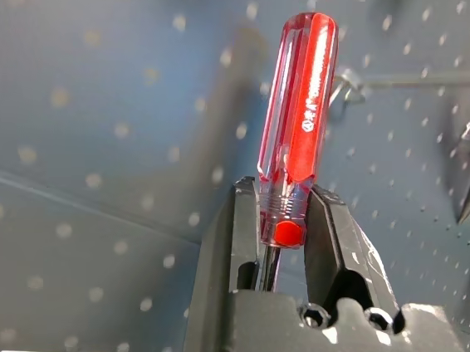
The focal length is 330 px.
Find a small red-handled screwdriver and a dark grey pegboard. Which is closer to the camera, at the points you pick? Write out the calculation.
Small red-handled screwdriver: pixel (299, 116), depth ≈ 16.8 cm
Dark grey pegboard: pixel (118, 100), depth ≈ 14.4 cm
Comparison: 14.4 < 16.8
Closer to the camera: dark grey pegboard
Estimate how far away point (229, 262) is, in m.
0.111
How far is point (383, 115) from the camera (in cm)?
23.0
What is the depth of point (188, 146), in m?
0.163
